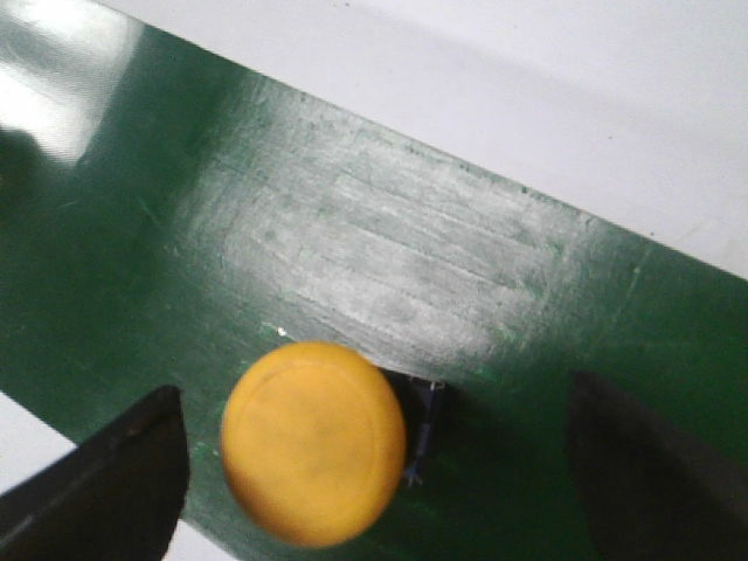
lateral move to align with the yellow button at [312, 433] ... left: 0.013 meters
